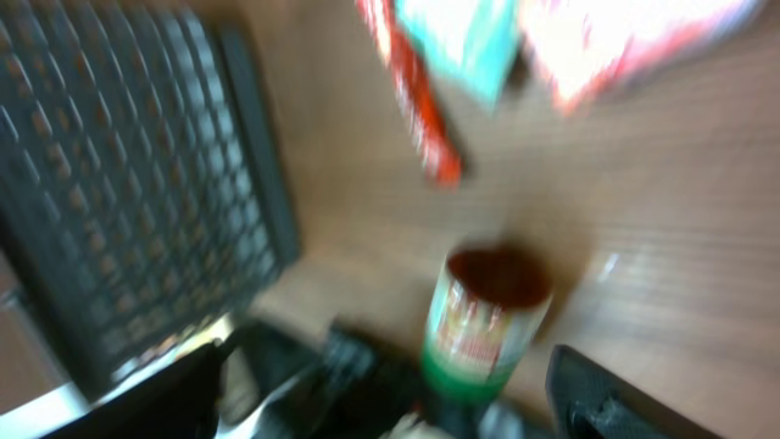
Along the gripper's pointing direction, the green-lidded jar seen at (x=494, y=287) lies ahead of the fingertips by 12cm.
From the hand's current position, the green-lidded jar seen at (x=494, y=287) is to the right.
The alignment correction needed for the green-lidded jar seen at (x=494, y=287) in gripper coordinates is 6cm to the right and 6cm down.
